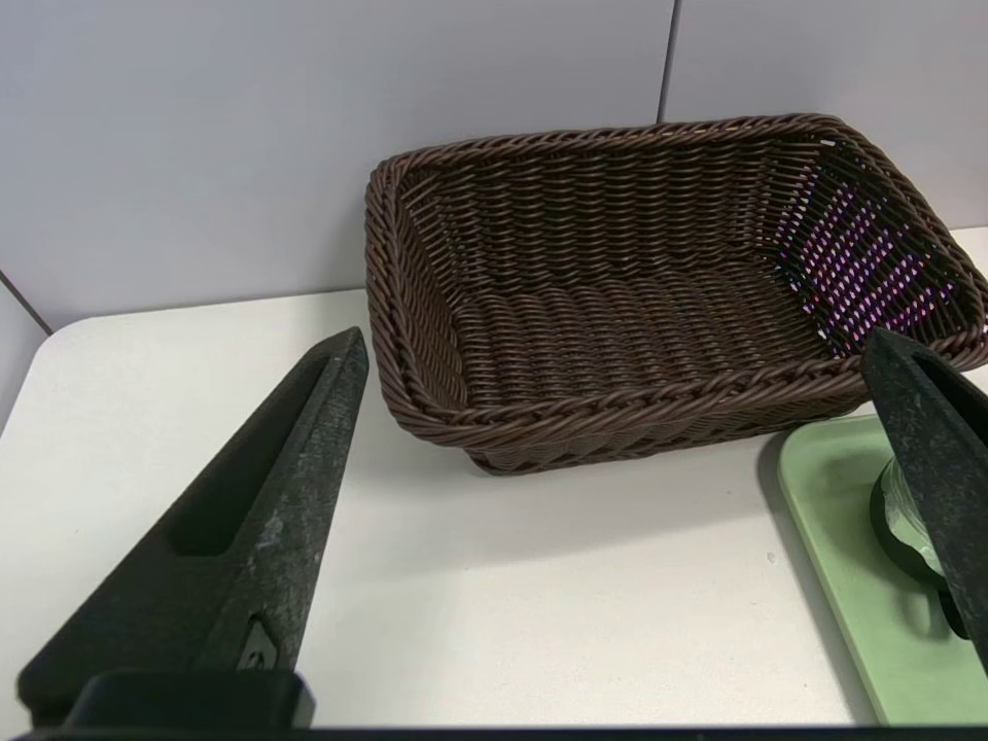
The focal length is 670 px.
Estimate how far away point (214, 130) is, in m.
0.354
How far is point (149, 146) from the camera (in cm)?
35.5
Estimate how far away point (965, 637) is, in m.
0.303
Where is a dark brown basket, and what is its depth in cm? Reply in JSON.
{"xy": [636, 279], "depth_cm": 45.2}
